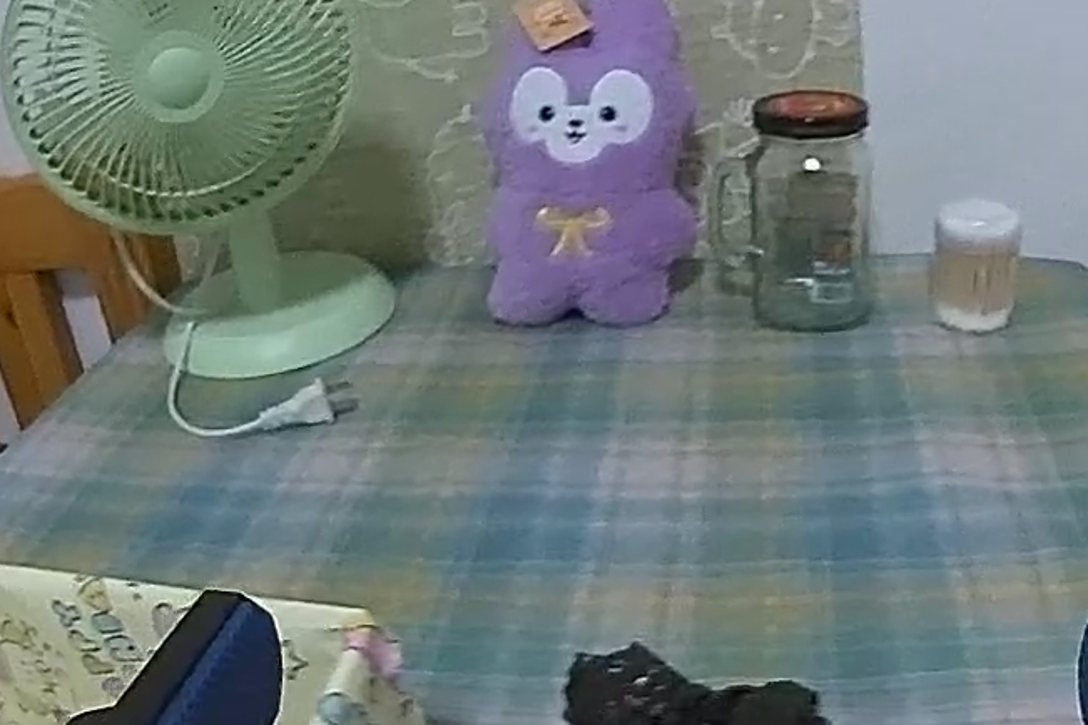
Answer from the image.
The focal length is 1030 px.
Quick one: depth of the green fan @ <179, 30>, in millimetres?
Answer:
500 mm.
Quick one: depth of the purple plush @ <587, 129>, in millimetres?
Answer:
641 mm.
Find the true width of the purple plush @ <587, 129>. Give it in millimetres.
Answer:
122 mm.
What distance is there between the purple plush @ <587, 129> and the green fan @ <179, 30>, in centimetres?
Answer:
25.9 cm.
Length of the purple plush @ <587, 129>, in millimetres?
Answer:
183 mm.
